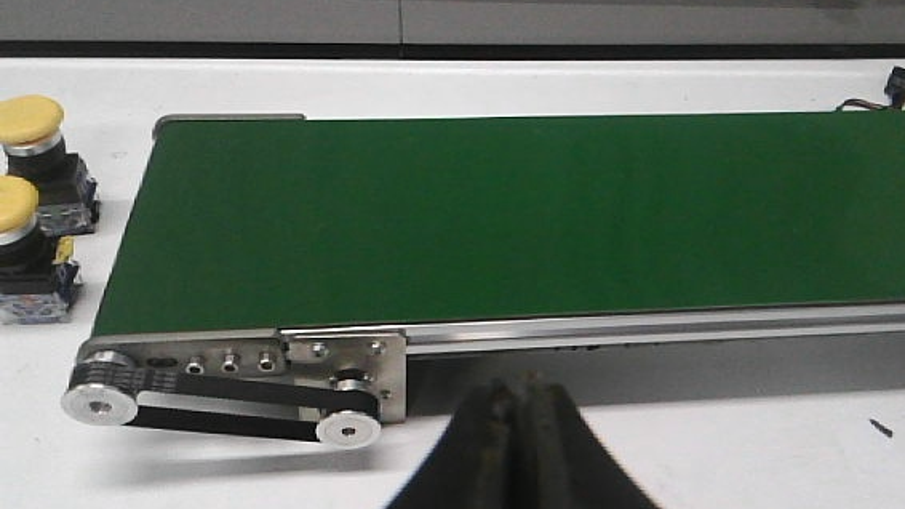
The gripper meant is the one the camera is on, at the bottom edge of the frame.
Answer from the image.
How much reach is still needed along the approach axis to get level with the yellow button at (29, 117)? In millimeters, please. Approx. 324 mm.
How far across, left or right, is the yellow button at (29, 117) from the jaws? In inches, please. Should be 9.8 in to the left.
